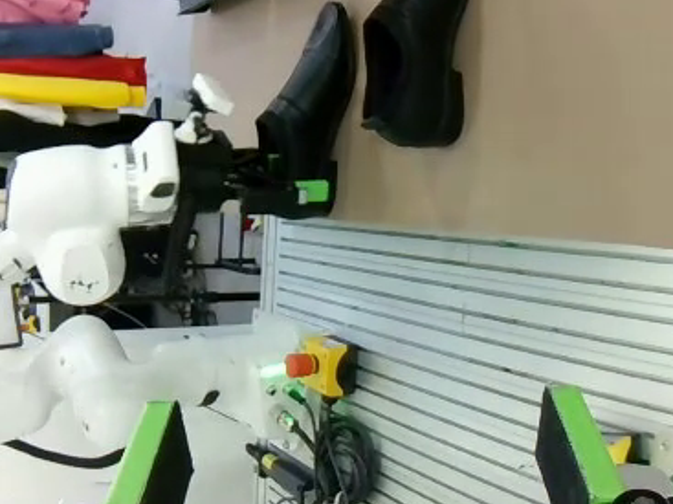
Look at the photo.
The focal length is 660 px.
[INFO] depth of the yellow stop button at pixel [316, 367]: 100.0 cm
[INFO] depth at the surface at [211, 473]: 126.8 cm
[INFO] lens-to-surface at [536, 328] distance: 74.6 cm
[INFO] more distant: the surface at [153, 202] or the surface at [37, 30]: the surface at [37, 30]
